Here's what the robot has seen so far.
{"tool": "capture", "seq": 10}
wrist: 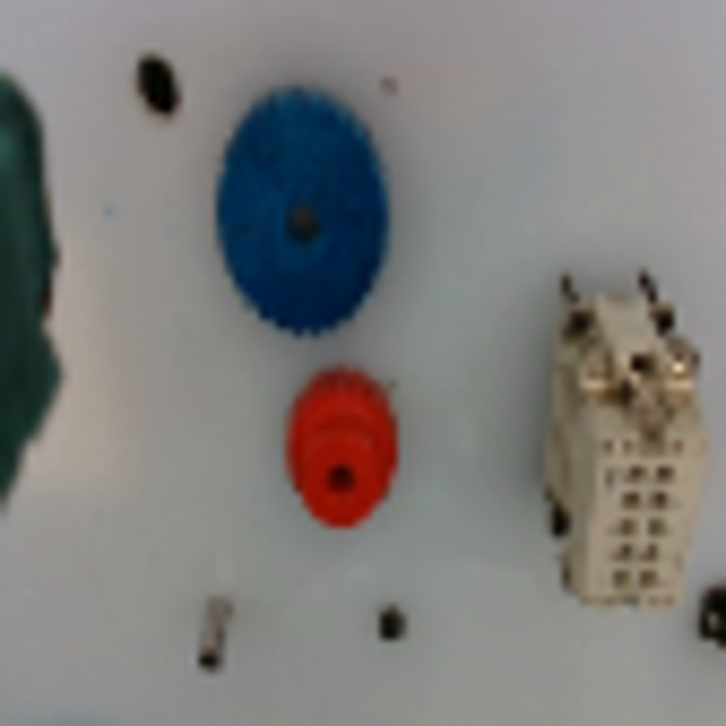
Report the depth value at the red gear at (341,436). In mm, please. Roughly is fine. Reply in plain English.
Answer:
It's 329 mm away.
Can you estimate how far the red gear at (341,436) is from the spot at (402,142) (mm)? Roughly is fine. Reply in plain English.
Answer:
approx 149 mm
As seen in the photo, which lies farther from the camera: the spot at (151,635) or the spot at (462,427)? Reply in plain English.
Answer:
The spot at (151,635) is further away.
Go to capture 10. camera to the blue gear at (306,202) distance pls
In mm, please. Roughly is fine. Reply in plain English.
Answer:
Looks like 308 mm.
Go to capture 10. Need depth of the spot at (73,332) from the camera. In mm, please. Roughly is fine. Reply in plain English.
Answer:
The spot at (73,332) sits about 359 mm away.
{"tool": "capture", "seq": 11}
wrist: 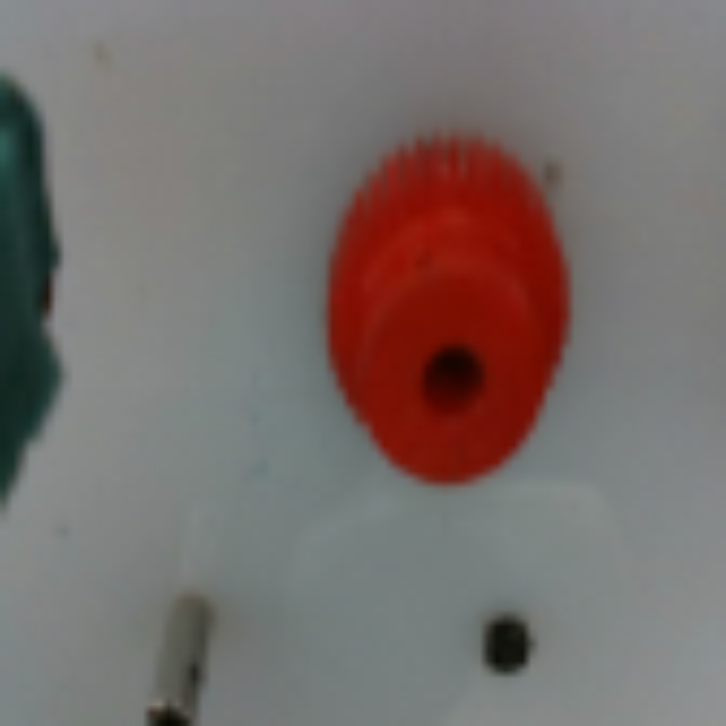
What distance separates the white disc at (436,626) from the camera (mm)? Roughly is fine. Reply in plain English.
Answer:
Approximately 330 mm.
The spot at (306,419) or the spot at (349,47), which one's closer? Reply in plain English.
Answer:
The spot at (349,47) is in front.
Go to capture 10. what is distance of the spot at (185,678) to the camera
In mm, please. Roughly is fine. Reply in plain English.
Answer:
The camera is 430 mm from the spot at (185,678).
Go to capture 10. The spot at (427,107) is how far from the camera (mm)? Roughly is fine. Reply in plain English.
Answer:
Around 303 mm.
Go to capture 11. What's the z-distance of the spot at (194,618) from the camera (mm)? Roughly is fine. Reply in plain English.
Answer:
Roughly 328 mm from the viewpoint.
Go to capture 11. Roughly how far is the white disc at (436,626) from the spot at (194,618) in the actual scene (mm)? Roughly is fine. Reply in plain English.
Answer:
They're about 129 mm apart.
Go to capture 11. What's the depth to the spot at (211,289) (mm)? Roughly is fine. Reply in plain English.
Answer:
About 281 mm from the camera.
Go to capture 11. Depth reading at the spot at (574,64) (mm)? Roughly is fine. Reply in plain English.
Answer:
247 mm, roughly.
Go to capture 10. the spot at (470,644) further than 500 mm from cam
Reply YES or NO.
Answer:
NO
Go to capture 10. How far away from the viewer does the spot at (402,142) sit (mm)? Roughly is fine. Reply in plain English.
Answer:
310 mm.
